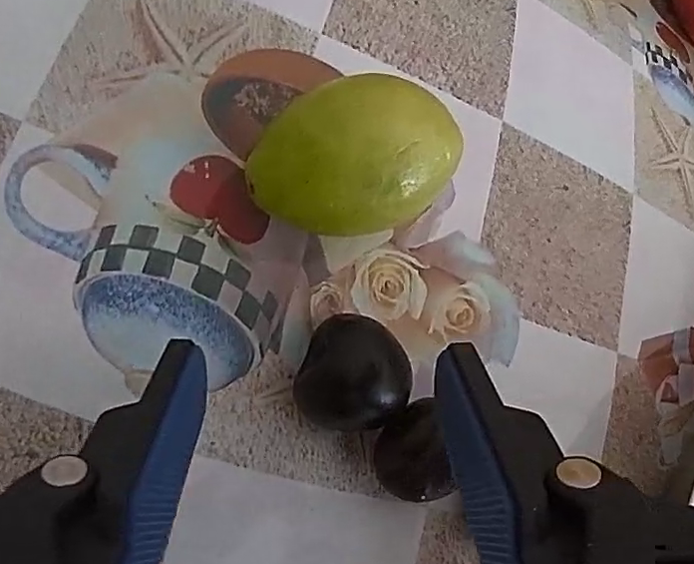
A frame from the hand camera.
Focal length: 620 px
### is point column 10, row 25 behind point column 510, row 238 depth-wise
No

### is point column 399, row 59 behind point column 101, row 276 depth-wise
Yes

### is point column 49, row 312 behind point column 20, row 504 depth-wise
Yes

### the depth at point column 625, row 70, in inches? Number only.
9.2

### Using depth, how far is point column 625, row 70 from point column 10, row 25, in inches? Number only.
9.2

